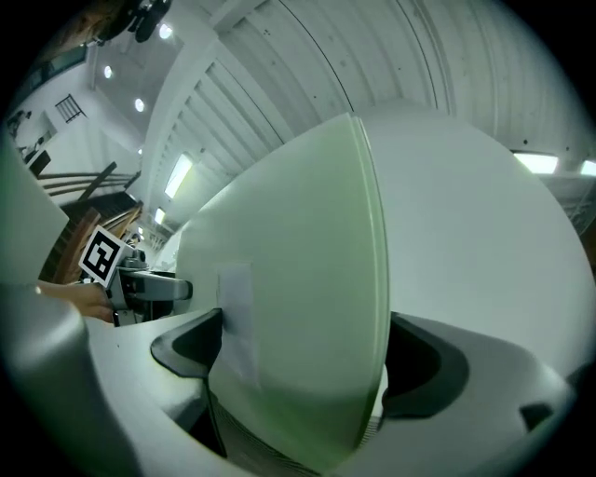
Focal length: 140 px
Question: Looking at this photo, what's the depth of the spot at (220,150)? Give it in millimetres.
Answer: about 1619 mm

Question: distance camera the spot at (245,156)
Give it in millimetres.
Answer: about 1667 mm

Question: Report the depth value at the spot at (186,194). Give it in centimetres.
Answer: about 247.5 cm

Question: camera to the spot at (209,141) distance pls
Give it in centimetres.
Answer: about 150.6 cm

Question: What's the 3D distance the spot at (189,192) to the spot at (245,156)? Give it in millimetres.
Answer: about 1725 mm

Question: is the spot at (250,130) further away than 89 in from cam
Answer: no

